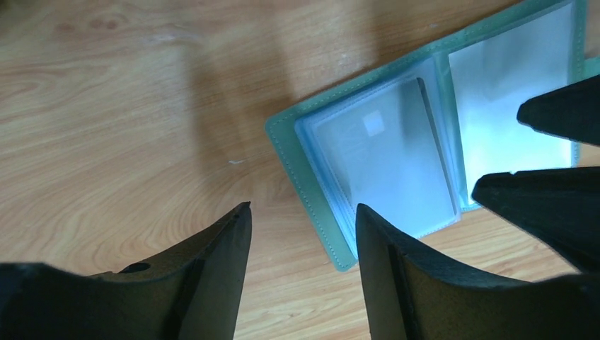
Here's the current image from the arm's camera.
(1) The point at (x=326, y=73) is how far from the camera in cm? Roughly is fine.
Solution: Somewhere near 14 cm.
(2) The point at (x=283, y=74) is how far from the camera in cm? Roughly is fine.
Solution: Somewhere near 14 cm.
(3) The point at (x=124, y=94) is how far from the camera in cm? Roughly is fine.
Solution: Somewhere near 13 cm.
